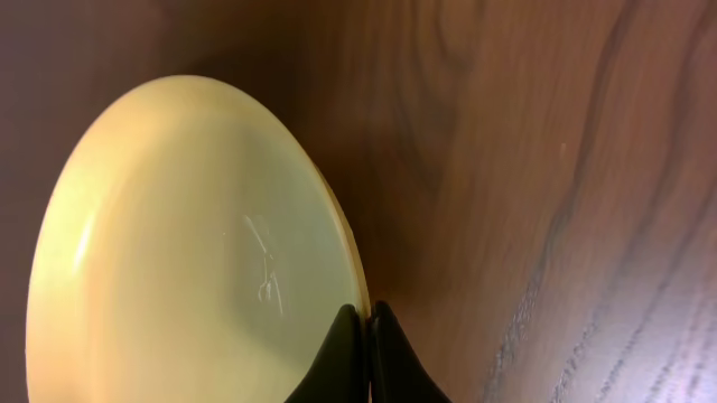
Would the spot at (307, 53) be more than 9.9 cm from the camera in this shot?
yes

